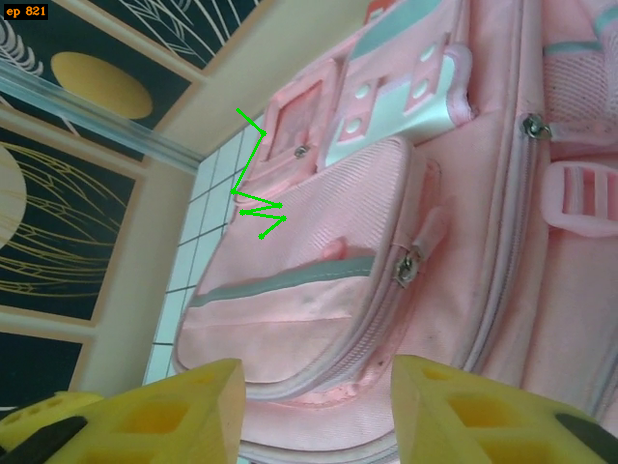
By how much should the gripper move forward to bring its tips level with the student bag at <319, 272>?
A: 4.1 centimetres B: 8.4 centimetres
B
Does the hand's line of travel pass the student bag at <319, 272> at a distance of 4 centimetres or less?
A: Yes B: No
A
